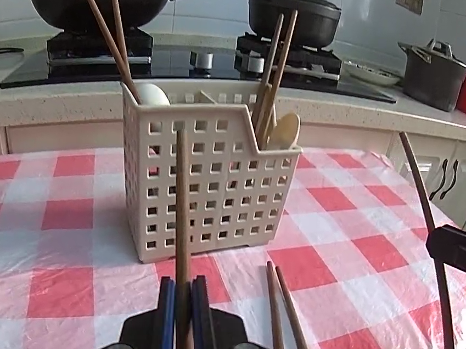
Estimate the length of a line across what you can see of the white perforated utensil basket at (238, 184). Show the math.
True size: about 16.2 cm
Edge pixels: (210, 81), (216, 249)
Apparent size = sqrt((216 - 210)^2 + (249 - 81)^2) = 168 px
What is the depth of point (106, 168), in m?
0.457
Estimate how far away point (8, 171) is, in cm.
43.4
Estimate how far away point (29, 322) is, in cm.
23.8
